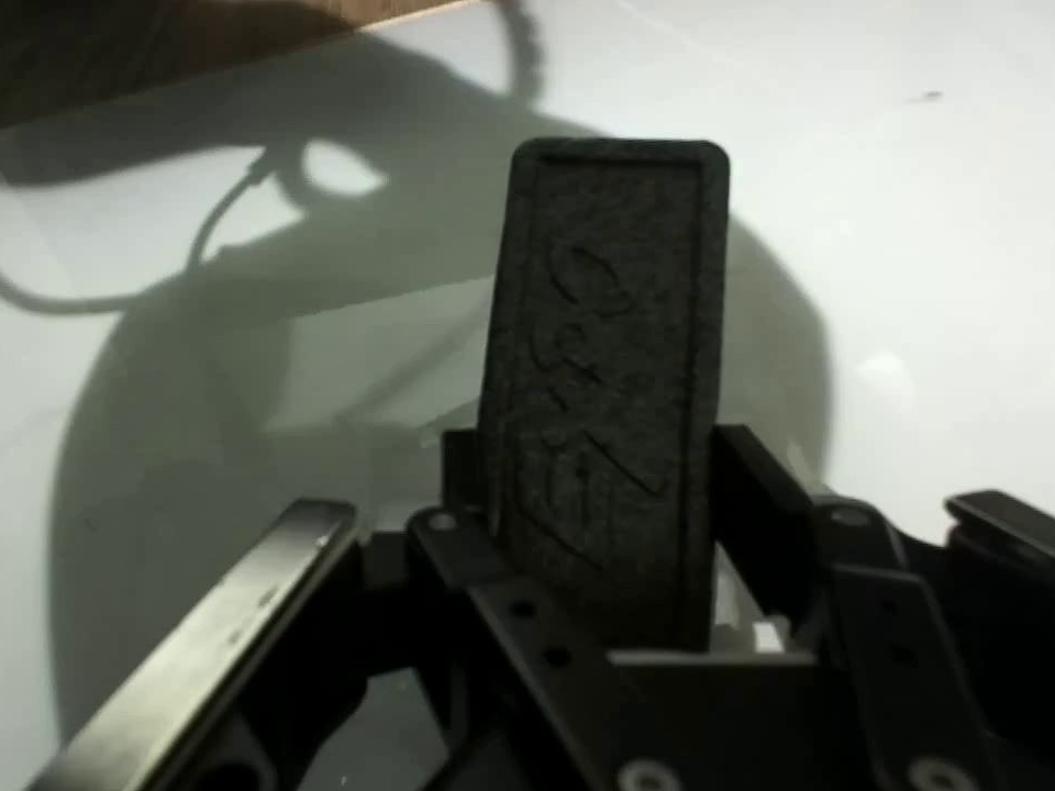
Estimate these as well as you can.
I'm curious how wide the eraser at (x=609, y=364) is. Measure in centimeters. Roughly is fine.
5 cm
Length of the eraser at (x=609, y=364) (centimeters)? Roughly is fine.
11 cm
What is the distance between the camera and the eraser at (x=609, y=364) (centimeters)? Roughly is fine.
17 cm
